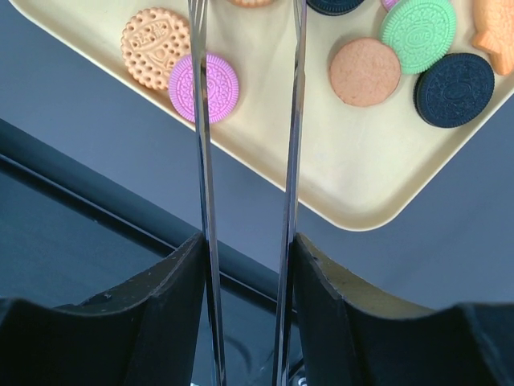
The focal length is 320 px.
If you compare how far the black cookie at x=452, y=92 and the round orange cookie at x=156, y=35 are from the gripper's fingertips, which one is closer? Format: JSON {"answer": "round orange cookie"}
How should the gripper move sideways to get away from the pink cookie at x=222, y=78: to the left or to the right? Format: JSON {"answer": "right"}
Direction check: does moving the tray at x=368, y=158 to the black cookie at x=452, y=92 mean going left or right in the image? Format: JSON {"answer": "right"}
